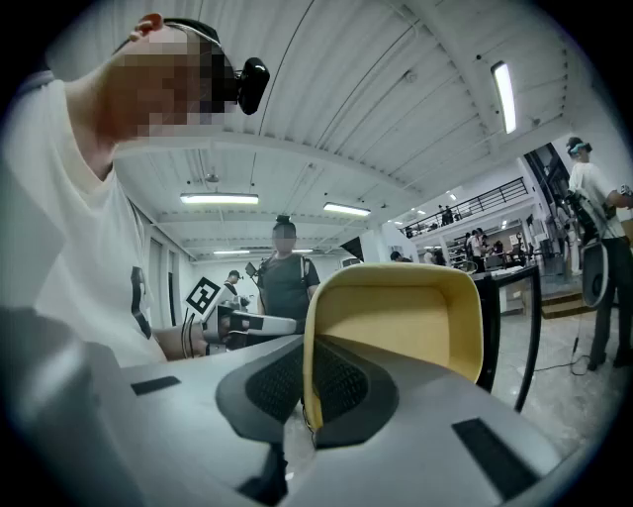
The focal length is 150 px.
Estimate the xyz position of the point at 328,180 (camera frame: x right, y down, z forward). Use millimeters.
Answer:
(274, -1421, 2511)

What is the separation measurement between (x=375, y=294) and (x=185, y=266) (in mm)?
5248

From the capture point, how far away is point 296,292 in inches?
40.83

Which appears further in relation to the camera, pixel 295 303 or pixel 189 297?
pixel 295 303

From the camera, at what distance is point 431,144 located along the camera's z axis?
5.378 feet

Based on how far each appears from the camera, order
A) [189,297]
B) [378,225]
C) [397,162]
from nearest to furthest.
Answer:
[189,297] → [397,162] → [378,225]

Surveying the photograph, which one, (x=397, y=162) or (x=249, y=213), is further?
(x=249, y=213)

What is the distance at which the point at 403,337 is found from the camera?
0.125 m

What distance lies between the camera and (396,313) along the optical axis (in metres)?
0.128

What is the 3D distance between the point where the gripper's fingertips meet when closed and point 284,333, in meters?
0.139

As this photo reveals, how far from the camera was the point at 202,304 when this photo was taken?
0.680 ft

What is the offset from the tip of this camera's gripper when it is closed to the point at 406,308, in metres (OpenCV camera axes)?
(0.099, -0.005, 0.023)

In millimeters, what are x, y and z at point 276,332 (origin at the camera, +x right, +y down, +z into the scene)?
(-59, 114, 219)

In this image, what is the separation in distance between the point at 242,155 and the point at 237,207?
4.490ft

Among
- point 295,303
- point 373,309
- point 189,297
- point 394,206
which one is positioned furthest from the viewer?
point 394,206

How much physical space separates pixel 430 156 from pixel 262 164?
2.815m

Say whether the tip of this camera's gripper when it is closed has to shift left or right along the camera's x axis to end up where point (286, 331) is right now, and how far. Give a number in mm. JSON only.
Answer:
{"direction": "left", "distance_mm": 37}

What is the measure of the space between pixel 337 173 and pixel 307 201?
0.977 metres

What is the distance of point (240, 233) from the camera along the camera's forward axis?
395.3cm

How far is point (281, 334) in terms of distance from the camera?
8.73 inches

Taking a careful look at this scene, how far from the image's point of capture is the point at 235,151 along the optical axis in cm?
154.8

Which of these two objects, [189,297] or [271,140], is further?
[271,140]

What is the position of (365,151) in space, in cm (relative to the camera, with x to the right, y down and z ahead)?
(77.0, -161.4, 188.1)

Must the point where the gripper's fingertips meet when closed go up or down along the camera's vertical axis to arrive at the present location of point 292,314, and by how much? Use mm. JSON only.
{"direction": "down", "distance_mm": 334}

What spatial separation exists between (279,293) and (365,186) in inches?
108.96

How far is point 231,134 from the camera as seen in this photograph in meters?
1.262

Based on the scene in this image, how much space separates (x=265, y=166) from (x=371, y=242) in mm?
3899
